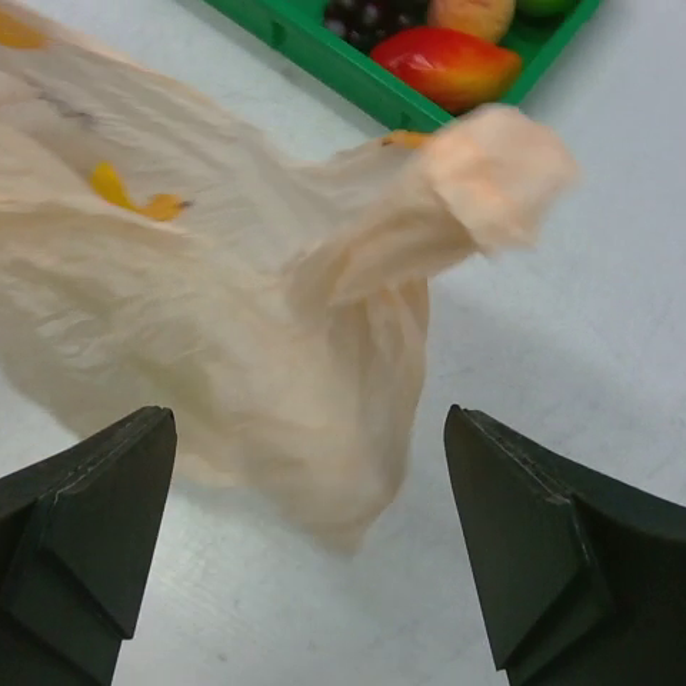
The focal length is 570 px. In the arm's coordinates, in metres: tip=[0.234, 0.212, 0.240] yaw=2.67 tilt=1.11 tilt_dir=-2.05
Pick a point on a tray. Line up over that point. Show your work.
Tray: at (289, 25)
Spot straight below the gripper: (297, 454)
Gap right in the picture ≈ -0.007 m
Gap up in the picture ≈ 0.298 m
Picture right, in the arm's axes = (cos(yaw), sin(yaw)) = (cos(2.67), sin(2.67)) = (-0.891, 0.454)
Picture up, in the arm's axes = (-sin(yaw), cos(yaw)) = (-0.454, -0.891)
Move = gap right × picture right + gap up × picture up = -0.007 × (-0.891, 0.454) + 0.298 × (-0.454, -0.891) = (-0.129, -0.269) m
New position = tip + move = (0.234, 0.212) + (-0.129, -0.269) = (0.105, -0.057) m
Distance to move = √((-0.129)² + (-0.269)²) = 0.298 m
Lined up before the move (within 0.02 m)? 0.298 ≥ 0.02, so no
